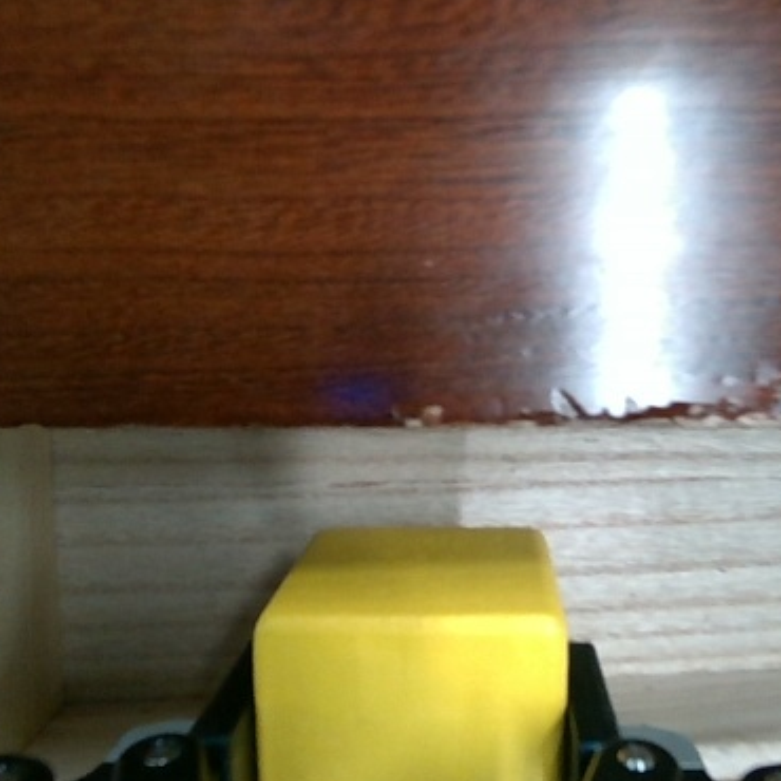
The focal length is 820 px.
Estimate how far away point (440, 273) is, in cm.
12.7
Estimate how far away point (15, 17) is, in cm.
11.9
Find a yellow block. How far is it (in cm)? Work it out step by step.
Pixel: (412, 649)
Edge pixels: (256, 710), (564, 710)
Size in pixels = 564 − 256 = 308 px
True size ≈ 4.9 cm
Depth = focal length × true size ÷ size in pixels = 820 × 4.9 ÷ 308 = 13.0 cm
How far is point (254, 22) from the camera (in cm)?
12.3
